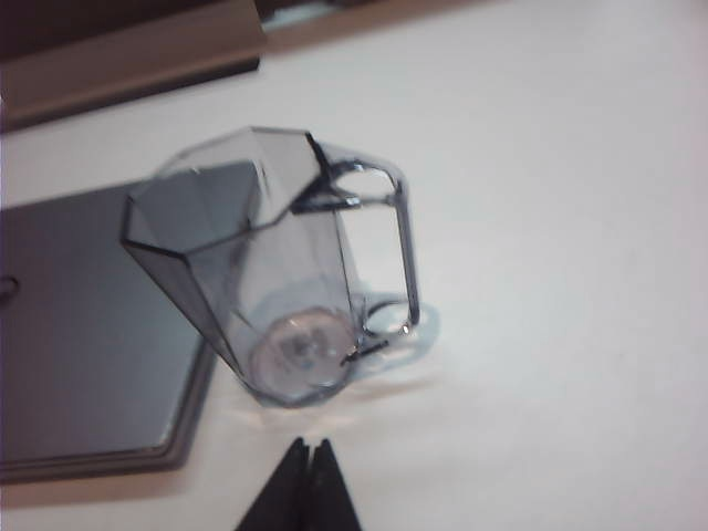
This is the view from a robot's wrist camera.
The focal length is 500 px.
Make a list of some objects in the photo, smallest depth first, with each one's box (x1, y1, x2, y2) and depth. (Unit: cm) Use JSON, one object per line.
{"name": "clear plastic mug", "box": [122, 127, 419, 407], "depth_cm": 23.4}
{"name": "gray laptop", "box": [0, 186, 216, 482], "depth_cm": 25.1}

